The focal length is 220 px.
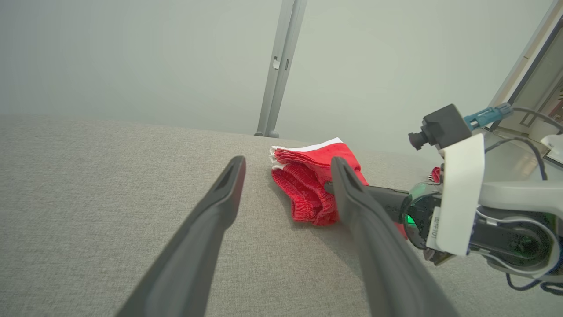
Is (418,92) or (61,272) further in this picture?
(418,92)

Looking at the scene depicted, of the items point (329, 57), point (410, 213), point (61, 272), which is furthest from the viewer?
point (329, 57)

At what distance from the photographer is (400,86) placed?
819mm

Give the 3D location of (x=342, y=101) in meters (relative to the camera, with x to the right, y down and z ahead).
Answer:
(0.233, -0.190, 0.808)

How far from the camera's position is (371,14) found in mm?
673

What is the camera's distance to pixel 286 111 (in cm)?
79.1

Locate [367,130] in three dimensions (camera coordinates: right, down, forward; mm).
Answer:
(364, -89, 898)

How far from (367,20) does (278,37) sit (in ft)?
0.97

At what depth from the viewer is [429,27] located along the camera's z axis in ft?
2.37

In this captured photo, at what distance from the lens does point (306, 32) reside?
0.67 meters

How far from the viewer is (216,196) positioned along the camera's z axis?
79 millimetres

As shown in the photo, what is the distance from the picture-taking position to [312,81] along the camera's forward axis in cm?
75.0

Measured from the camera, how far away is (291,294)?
0.652ft

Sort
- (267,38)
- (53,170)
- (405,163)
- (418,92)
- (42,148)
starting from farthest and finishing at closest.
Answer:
(418,92)
(267,38)
(405,163)
(42,148)
(53,170)

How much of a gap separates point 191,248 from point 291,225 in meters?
0.22

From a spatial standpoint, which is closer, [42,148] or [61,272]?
[61,272]

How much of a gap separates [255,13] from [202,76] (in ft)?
0.79

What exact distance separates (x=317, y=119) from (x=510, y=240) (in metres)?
0.69

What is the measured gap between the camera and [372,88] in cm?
80.6

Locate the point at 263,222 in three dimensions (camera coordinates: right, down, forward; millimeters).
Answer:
(-22, 86, 258)

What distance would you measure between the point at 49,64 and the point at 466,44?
4.510ft

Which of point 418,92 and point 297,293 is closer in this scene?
point 297,293

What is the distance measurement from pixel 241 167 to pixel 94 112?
2.617ft
